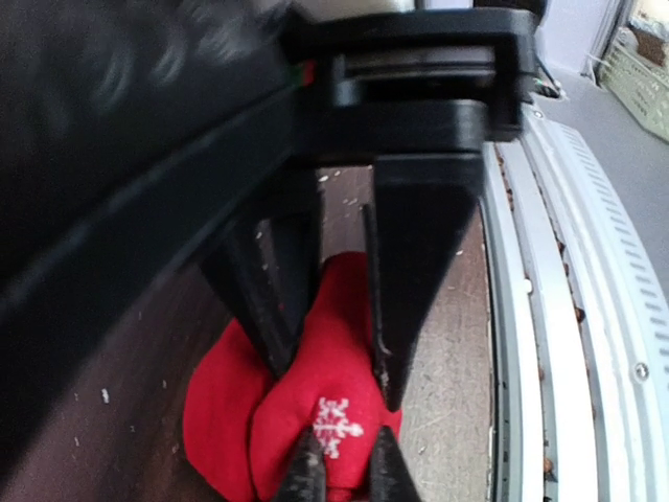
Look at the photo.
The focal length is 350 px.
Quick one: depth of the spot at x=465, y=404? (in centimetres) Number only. 12.7
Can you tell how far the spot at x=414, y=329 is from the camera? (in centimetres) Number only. 7.8
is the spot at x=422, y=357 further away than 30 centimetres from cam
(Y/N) N
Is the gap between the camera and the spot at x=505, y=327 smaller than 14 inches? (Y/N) Y
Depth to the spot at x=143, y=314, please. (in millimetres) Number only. 140
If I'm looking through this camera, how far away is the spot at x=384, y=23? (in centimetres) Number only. 5.4
